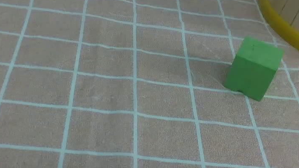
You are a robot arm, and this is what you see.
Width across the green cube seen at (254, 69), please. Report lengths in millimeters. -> 35mm.
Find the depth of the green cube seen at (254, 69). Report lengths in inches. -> 12.1in.
